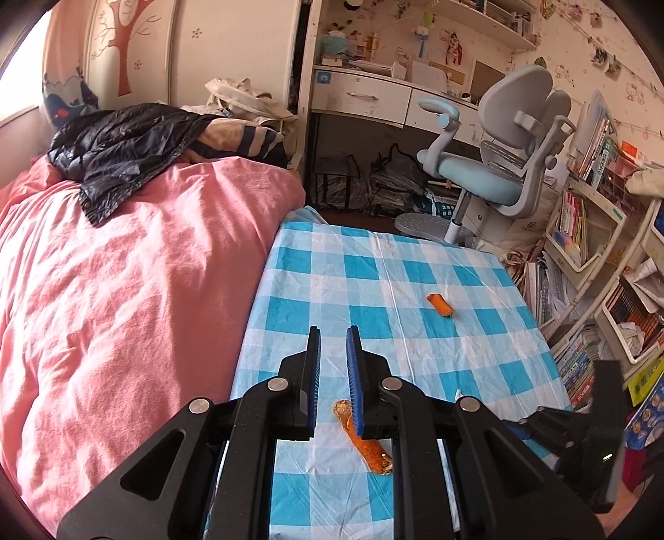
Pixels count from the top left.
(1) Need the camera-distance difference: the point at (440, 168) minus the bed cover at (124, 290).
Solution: Roughly 19.4 inches
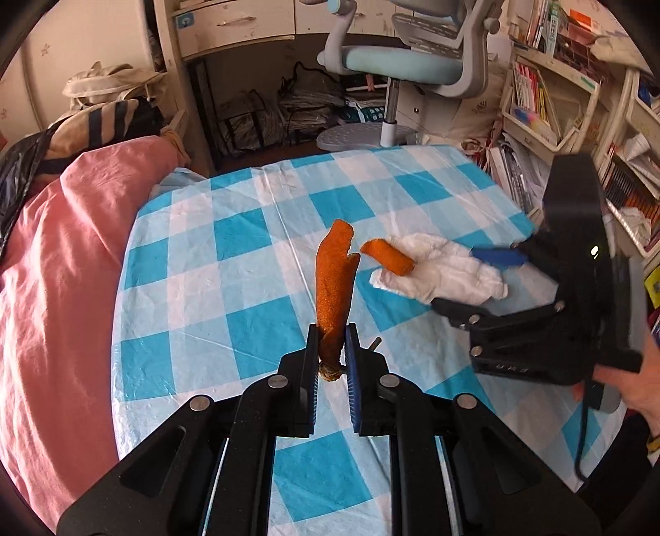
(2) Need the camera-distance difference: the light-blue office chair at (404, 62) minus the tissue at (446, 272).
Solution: Roughly 8.3 inches
